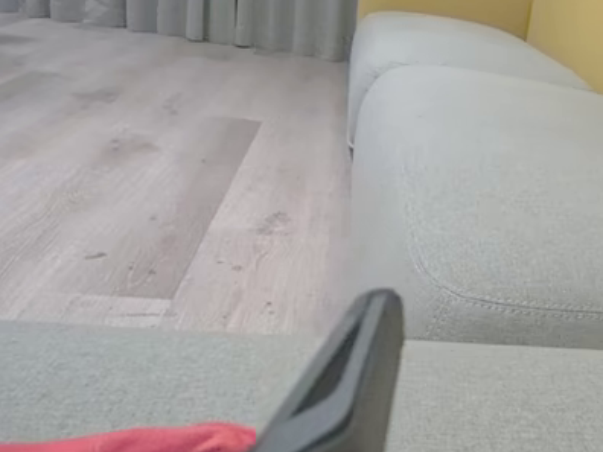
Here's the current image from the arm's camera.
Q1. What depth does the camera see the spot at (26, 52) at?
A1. approximately 295.8 centimeters

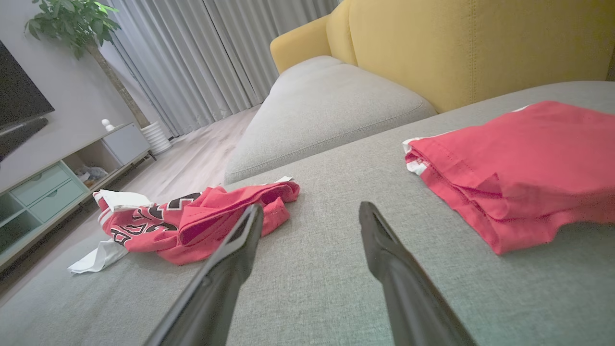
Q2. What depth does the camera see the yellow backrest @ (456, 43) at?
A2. approximately 44.4 centimeters

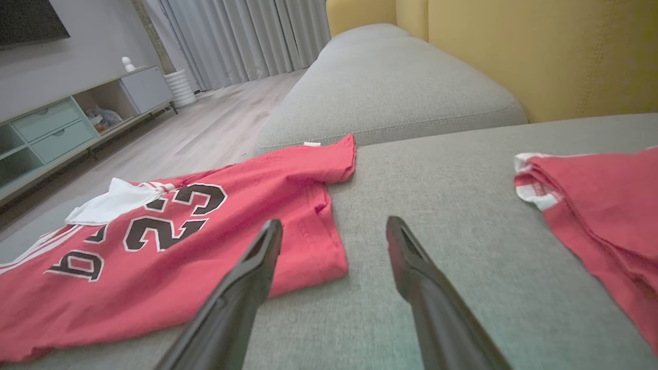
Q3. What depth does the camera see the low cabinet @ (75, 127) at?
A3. approximately 179.3 centimeters

